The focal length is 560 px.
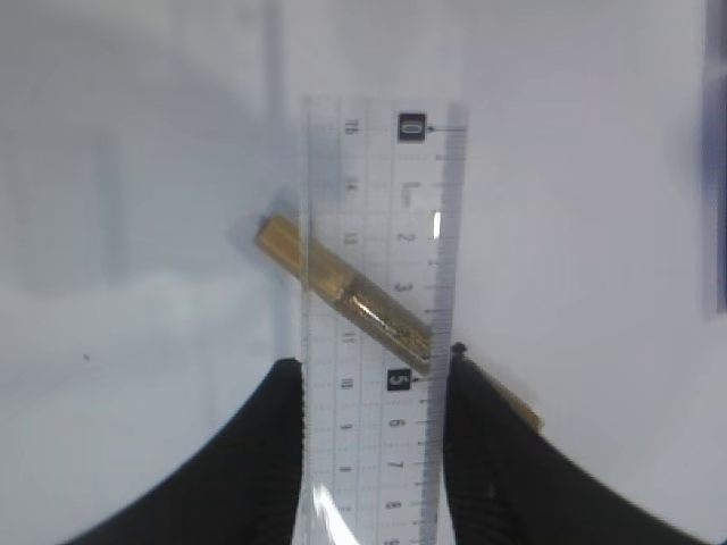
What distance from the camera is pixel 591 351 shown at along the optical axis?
0.725ft

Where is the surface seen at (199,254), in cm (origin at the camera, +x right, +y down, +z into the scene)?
(-5.3, 0.0, 18.0)

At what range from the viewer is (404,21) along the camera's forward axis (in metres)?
0.17

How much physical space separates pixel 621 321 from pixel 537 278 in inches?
1.67

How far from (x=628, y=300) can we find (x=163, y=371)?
0.571 feet

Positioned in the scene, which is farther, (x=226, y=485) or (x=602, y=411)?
(x=602, y=411)

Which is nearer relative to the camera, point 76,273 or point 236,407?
point 76,273

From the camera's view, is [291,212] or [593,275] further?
[593,275]

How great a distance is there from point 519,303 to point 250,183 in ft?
0.35

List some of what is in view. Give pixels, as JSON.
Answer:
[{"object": "clear ruler", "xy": [381, 307]}]

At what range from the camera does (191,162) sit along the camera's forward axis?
17.2 cm

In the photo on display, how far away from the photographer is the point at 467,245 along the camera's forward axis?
198mm

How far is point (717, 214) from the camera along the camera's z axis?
0.22 metres

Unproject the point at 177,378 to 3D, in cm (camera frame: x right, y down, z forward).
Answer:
(-6.3, 4.2, 19.0)

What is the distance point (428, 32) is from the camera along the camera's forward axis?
176 millimetres

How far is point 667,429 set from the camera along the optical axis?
0.24 m

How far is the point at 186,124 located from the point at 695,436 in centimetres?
24.2

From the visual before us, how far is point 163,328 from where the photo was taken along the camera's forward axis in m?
0.18
